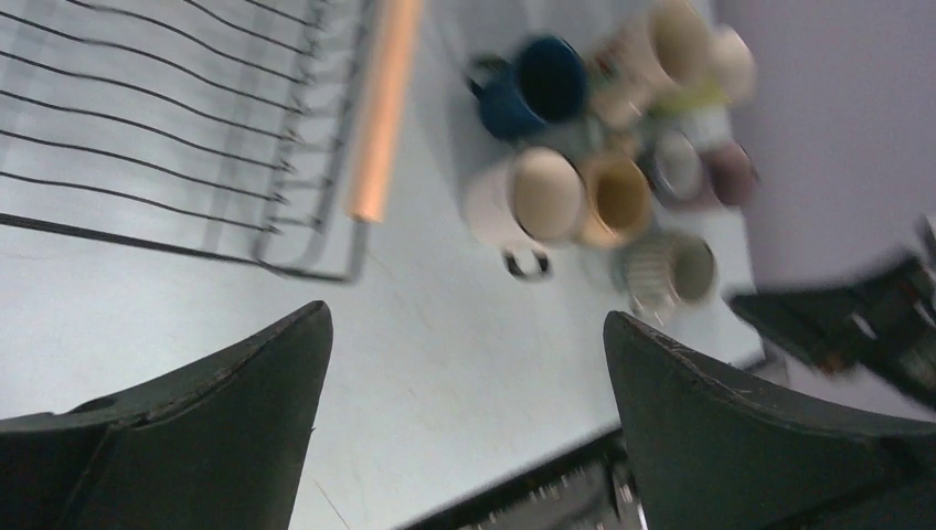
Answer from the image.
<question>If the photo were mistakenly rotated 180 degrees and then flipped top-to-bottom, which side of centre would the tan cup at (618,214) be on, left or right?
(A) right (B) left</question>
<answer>B</answer>
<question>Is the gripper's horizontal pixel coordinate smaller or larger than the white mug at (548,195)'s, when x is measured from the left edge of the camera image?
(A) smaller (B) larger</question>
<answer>A</answer>
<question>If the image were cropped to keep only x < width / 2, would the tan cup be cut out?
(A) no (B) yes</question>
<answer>B</answer>
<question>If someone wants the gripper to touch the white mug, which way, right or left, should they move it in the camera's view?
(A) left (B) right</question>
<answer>B</answer>
